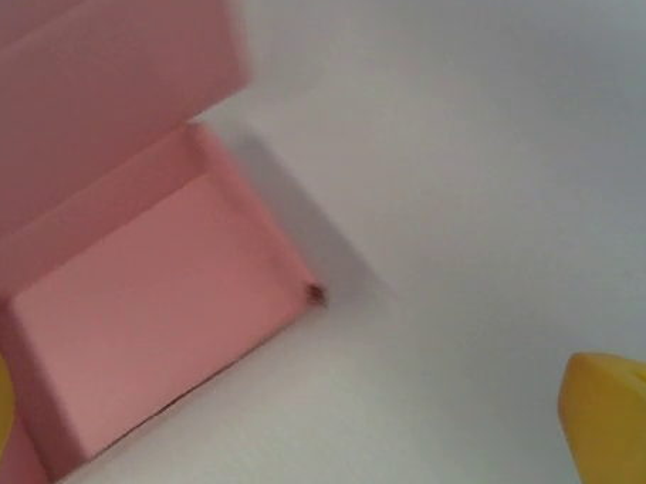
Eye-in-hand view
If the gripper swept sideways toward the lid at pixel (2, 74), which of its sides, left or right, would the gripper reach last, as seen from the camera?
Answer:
Left.
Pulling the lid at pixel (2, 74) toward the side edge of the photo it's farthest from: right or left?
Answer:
Right.
